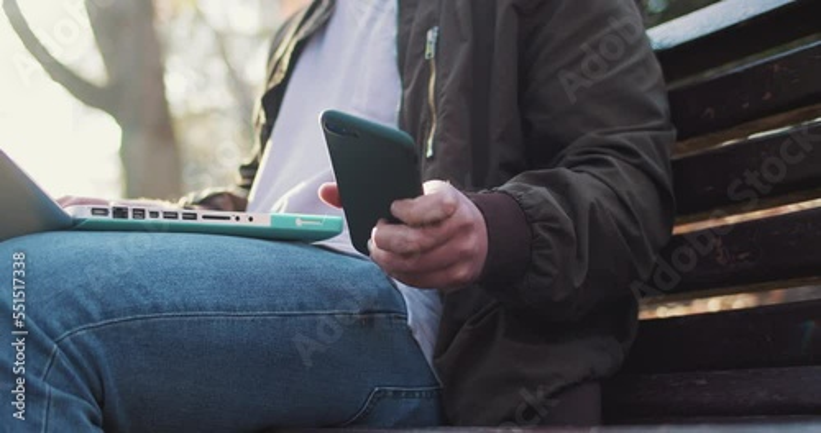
breadth of the smartphone: 0.07 m
